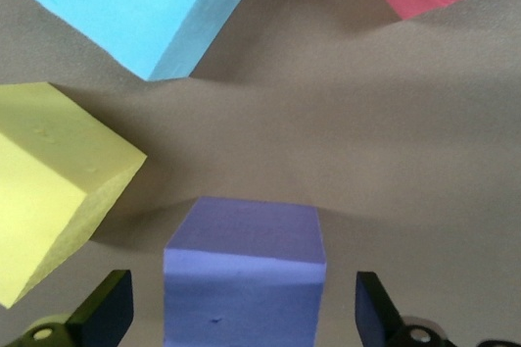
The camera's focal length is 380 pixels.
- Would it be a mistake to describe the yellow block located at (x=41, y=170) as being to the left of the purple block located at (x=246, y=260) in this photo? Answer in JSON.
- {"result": "no"}
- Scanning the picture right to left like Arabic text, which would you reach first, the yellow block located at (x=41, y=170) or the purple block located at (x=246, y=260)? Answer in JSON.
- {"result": "the purple block"}
